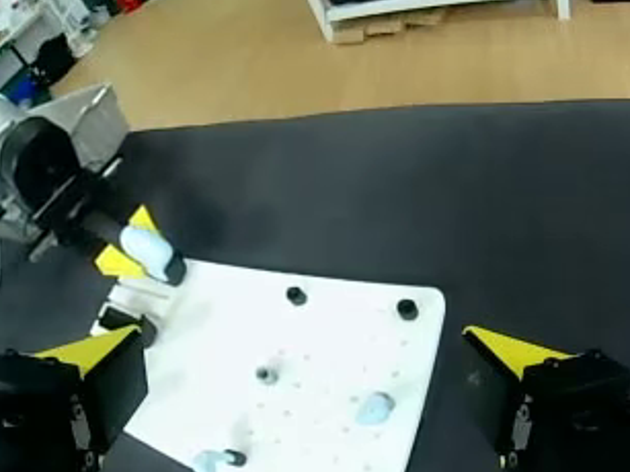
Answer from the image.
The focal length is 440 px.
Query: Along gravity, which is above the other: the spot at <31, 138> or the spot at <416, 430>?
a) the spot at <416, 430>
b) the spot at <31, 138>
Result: b
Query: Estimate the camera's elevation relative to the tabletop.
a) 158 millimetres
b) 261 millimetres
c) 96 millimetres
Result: b
